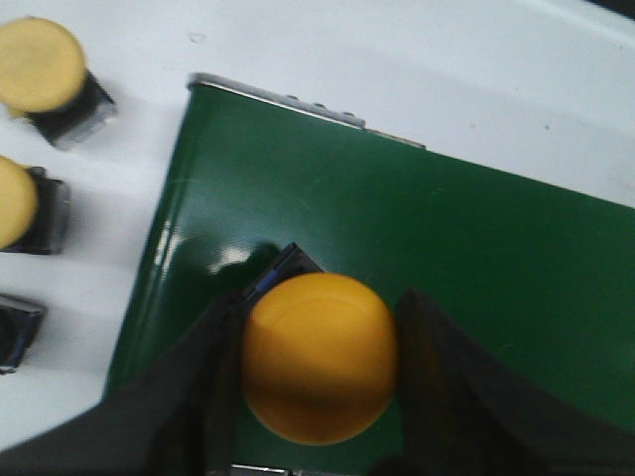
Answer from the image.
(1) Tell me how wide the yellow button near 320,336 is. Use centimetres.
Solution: 3.7 cm
